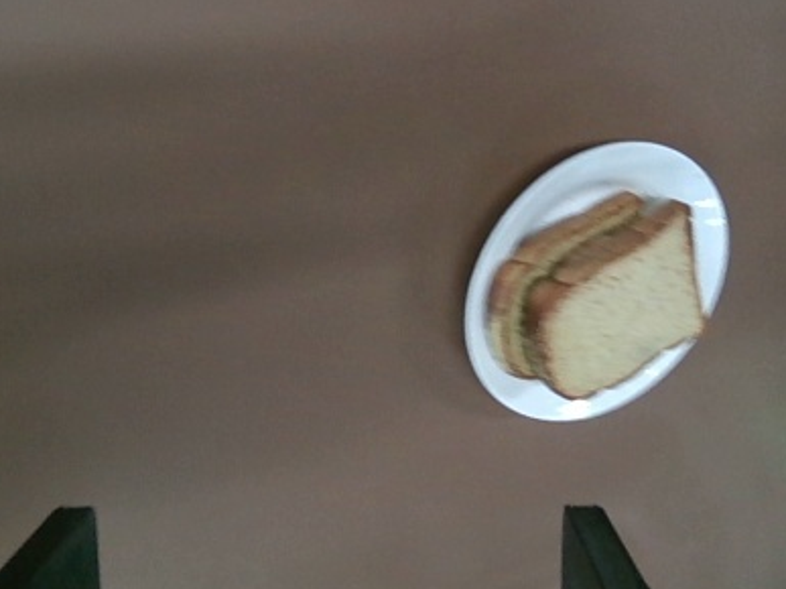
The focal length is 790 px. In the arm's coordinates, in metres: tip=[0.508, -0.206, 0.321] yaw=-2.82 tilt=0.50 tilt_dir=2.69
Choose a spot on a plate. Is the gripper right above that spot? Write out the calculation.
Plate: at (630, 165)
Where the gripper would land: (149, 116)
Offset right in the image ≈ 0.319 m
Offset up in the image ≈ -0.073 m
Image right, in the arm's axes = (cos(yaw), sin(yaw)) = (cos(-2.82), sin(-2.82)) = (-0.949, -0.316)
Image up, in the arm's axes = (-sin(yaw), cos(yaw)) = (0.316, -0.949)
Move = offset right × image right + offset up × image up = 0.319 × (-0.949, -0.316) + (-0.073) × (0.316, -0.949) = (-0.326, -0.032) m
Target = tip + move = (0.508, -0.206) + (-0.326, -0.032) = (0.182, -0.238) m
Length of the move = √((-0.326)² + (-0.032)²) = 0.328 m
Lined up (within 0.02 m)? 0.328 ≥ 0.02, so no
